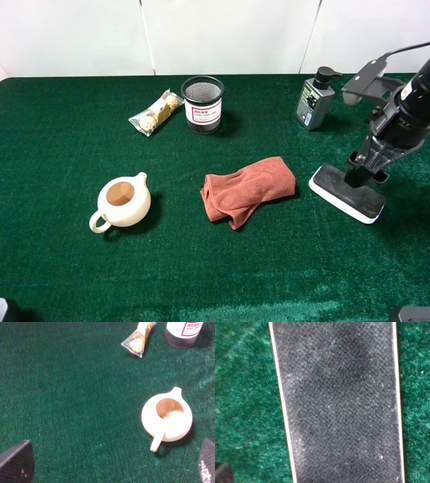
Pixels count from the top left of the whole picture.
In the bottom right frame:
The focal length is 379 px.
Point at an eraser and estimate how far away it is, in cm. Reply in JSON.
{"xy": [337, 395], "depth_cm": 17.3}
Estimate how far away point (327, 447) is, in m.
0.180
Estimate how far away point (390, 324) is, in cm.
16.7
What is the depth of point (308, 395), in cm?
17.1
